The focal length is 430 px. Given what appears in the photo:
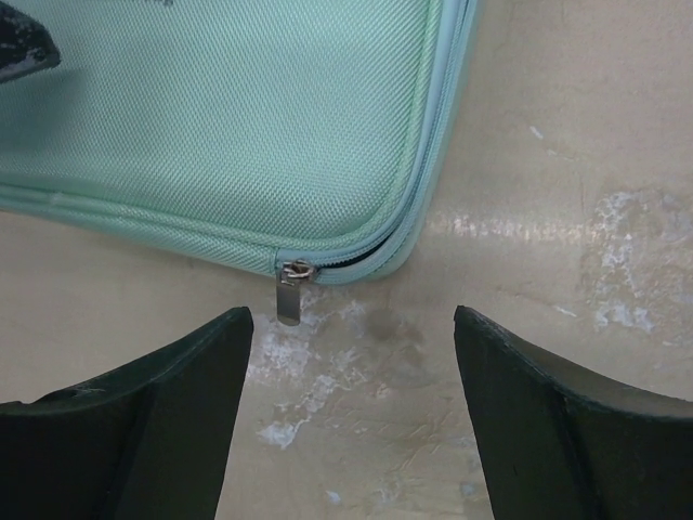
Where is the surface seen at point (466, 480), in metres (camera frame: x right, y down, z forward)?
(0.062, 0.119, 0.236)

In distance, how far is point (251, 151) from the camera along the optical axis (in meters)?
0.161

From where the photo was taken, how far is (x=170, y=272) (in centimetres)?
26.3

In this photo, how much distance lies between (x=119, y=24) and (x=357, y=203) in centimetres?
12.7

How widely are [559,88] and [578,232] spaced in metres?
0.080

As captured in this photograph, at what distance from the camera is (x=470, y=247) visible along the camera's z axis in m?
0.238

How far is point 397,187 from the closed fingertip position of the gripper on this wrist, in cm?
5.0

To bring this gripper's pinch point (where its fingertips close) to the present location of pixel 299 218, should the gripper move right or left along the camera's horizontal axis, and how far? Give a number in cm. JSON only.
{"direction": "left", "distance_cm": 2.0}

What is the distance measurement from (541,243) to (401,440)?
0.444ft

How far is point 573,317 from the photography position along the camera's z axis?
0.229 m

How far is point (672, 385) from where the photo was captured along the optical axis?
0.222m

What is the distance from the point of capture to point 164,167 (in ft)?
0.551

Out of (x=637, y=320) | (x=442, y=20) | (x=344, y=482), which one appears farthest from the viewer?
(x=344, y=482)

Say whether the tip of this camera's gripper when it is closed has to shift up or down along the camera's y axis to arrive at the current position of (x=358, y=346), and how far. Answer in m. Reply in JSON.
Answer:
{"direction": "down", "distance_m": 0.028}

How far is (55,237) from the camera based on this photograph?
0.275m

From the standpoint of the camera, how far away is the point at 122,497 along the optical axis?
0.231 ft

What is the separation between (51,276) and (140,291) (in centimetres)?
6.5

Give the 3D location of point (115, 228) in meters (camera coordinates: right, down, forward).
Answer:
(-0.104, -0.017, 0.184)

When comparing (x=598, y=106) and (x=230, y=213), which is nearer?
(x=230, y=213)

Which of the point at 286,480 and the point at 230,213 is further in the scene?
the point at 286,480

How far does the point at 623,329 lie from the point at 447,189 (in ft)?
0.396

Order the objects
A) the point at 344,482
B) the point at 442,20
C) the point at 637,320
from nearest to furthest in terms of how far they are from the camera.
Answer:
1. the point at 442,20
2. the point at 637,320
3. the point at 344,482

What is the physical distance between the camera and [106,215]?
18.1cm

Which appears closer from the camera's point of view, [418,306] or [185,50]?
[185,50]

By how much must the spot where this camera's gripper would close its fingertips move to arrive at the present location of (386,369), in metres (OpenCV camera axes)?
(0.019, 0.041, 0.094)

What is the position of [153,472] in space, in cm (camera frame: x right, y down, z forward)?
(-3.8, 3.8, 7.8)

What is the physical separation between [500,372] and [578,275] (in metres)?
0.153
